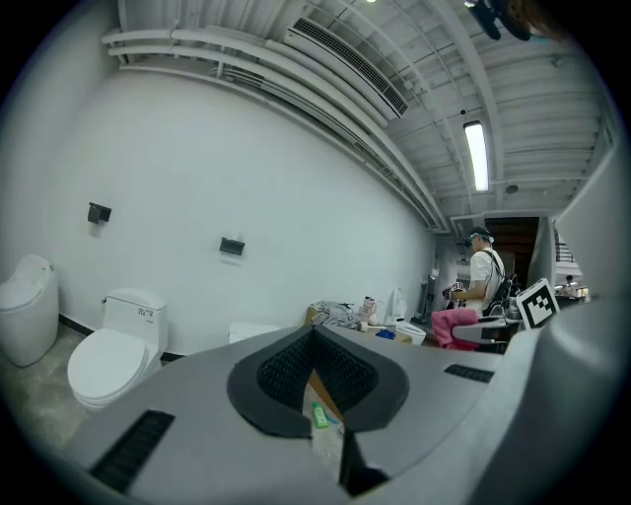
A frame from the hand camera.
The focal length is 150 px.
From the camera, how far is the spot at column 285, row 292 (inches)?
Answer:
49.4
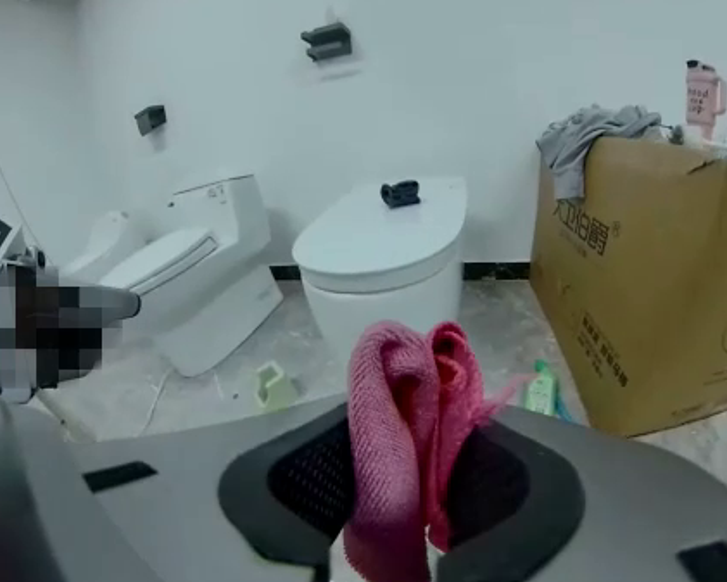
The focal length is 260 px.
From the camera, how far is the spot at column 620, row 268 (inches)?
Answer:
14.7
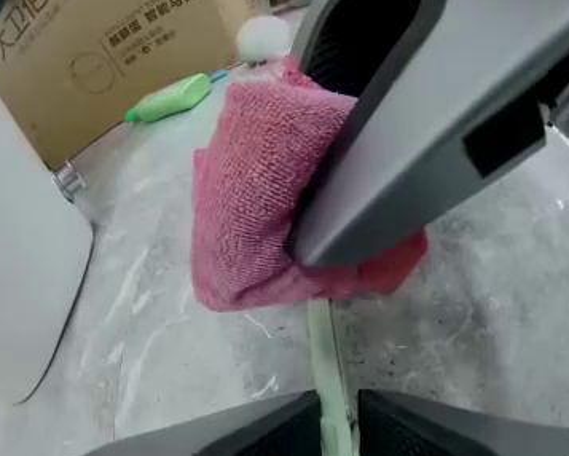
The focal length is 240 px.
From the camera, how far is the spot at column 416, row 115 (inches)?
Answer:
1.8
